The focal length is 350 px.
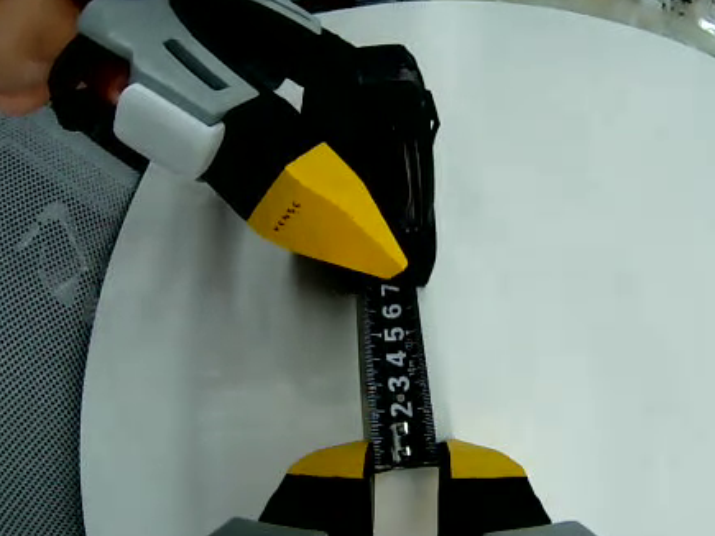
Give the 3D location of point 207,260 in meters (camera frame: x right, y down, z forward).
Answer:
(-0.085, -0.004, 0.184)

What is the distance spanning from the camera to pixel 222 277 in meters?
0.177

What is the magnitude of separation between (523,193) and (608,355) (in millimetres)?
94

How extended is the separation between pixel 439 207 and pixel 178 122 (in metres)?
0.128

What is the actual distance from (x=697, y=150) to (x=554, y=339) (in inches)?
8.26

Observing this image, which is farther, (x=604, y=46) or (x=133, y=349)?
(x=604, y=46)

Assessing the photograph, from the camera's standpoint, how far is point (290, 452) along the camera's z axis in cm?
13.0

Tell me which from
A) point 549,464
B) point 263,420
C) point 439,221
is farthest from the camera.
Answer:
point 439,221

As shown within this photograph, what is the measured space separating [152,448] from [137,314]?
78mm

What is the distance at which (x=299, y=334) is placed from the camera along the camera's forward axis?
0.154 metres

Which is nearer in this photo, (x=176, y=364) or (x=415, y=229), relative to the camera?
(x=415, y=229)

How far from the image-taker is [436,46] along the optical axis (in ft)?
0.855

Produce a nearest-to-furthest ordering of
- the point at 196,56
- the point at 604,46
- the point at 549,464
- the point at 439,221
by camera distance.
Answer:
1. the point at 196,56
2. the point at 549,464
3. the point at 439,221
4. the point at 604,46

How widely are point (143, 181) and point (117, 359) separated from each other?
0.144 m

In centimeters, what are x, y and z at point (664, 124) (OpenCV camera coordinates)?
(23.1, -11.4, 17.2)

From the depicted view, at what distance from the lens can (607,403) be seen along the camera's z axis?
0.362ft

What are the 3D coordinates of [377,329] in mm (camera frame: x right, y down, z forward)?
(7, 22, 124)

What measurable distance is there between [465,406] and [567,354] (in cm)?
5.0

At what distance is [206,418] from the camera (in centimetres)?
14.3

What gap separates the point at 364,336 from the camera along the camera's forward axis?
125 millimetres

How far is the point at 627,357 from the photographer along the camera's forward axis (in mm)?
116

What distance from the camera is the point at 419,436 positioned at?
4.10 inches

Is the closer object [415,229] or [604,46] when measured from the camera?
[415,229]
